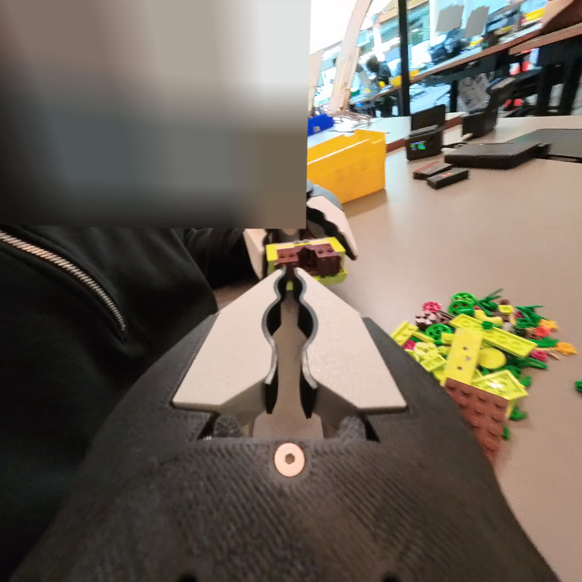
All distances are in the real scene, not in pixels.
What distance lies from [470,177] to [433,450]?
1.662ft

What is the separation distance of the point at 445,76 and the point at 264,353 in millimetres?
3192

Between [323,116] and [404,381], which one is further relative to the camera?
[323,116]

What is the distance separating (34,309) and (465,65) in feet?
9.99

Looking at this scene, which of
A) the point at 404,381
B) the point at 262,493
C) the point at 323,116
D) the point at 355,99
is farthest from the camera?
the point at 355,99

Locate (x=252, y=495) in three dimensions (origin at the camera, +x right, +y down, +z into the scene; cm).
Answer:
(-0.7, 3.8, 4.5)

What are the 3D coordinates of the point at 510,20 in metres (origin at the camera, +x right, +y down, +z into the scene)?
(2.083, -2.567, 2.319)

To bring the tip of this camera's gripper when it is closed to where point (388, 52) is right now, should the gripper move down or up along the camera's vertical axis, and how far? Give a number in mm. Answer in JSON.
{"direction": "up", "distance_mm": 4299}

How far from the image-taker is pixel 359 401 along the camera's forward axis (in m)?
0.07

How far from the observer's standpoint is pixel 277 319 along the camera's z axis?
0.11m

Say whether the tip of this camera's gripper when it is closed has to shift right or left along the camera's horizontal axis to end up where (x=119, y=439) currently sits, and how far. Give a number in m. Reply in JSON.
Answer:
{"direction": "left", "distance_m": 0.040}

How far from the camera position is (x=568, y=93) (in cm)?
161.4

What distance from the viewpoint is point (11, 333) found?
0.14 meters

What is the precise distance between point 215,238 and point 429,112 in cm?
57.0

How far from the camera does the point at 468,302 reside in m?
0.21

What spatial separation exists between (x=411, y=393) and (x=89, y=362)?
213mm

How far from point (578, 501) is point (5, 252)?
0.34 metres

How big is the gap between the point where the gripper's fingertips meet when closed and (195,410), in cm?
10.3

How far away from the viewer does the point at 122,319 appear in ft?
0.70

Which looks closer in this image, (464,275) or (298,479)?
(298,479)

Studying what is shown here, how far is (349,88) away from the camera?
3.451 feet

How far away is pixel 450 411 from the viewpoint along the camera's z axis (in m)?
0.06

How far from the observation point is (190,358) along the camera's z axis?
76 mm

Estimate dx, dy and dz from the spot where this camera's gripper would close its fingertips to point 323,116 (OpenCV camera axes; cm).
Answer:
(24.2, -126.5, 164.2)

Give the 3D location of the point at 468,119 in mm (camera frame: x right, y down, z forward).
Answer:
(401, -387, 552)

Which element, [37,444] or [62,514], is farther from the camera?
[37,444]

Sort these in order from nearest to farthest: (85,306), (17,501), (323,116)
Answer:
(17,501), (85,306), (323,116)
